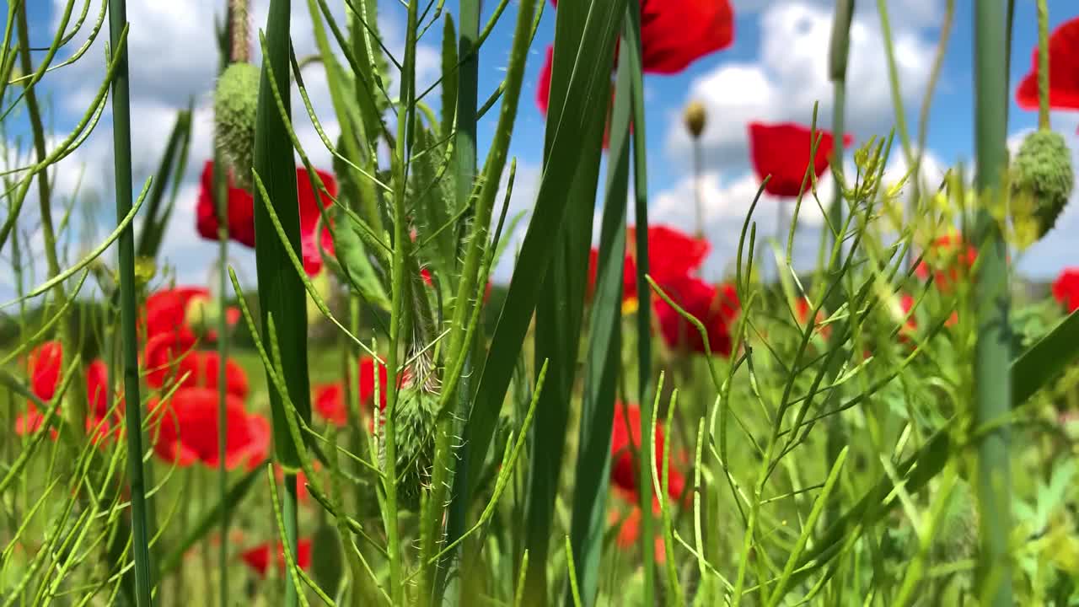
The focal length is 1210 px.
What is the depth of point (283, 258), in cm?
22.4
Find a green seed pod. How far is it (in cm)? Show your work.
Pixel: (415, 443)
Opposite edges: (410, 509), (418, 386)
Size in the image = sqrt((418 - 410)^2 + (509 - 386)^2) = 123 px
Real size ≈ 2.2 cm
Depth = focal length * real size / size in the image = 1210 * 2.2 / 123 = 21.6 cm
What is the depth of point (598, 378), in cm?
27.3
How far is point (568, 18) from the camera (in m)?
0.224
